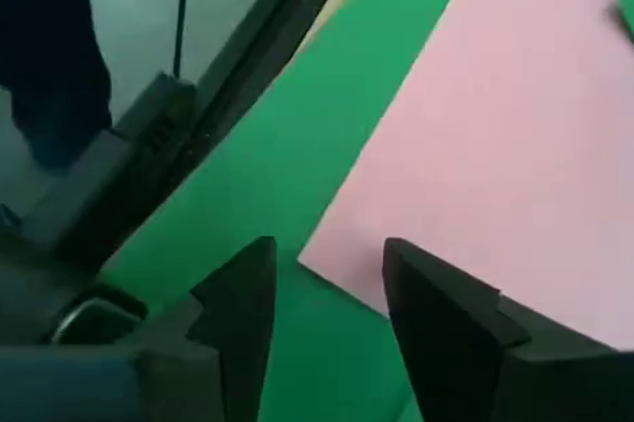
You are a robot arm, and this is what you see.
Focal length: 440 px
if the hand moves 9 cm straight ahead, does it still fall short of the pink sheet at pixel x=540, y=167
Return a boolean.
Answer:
False
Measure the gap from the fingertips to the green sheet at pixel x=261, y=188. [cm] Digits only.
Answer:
2.9
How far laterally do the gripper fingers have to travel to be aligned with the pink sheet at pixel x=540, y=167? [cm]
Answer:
right: 6.8
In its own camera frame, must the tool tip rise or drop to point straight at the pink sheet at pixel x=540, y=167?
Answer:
up
